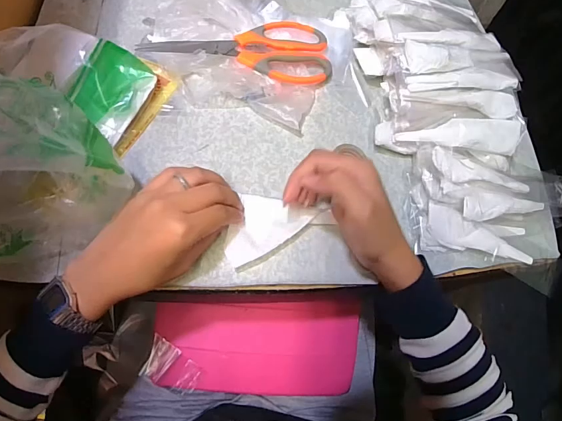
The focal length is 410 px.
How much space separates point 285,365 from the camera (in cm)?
45.3

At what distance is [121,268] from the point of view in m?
0.275

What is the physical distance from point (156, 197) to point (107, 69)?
16.5cm

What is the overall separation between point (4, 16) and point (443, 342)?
549mm

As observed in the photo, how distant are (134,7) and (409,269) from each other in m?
0.415

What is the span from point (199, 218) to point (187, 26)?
8.99 inches

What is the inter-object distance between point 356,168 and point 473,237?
0.164 metres

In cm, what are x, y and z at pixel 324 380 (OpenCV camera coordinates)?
(6.1, 20.4, 46.2)

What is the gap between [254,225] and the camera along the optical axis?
0.350 metres

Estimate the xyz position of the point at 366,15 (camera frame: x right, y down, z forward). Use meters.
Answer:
(0.107, -0.214, 0.420)

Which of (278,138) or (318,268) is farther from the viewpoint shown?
(278,138)

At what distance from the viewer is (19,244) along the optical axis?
288 millimetres

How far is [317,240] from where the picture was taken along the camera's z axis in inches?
14.45

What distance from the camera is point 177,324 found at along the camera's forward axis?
0.438 meters

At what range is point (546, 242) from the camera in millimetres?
404

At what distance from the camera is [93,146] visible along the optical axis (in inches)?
10.35

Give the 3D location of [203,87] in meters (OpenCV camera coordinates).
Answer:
(-0.077, -0.126, 0.397)

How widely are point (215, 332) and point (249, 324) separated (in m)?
0.038

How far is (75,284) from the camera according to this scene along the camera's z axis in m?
0.274
